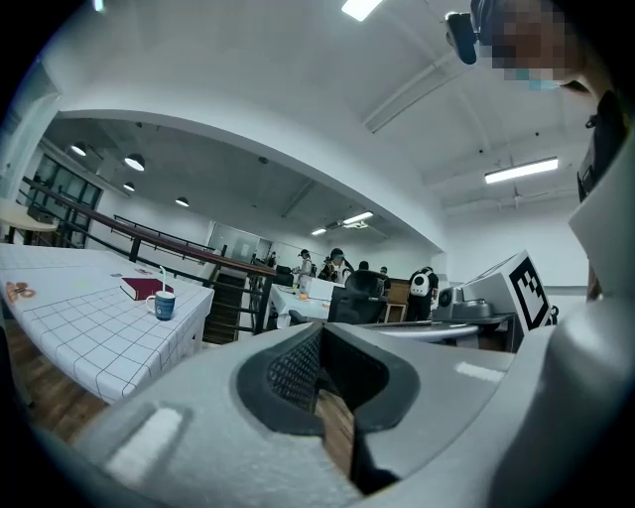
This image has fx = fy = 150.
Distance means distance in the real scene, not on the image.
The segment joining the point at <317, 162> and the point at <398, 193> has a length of 1.38 metres.
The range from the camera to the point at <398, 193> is 2.09 metres.
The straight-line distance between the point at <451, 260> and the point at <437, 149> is 2.36 metres.
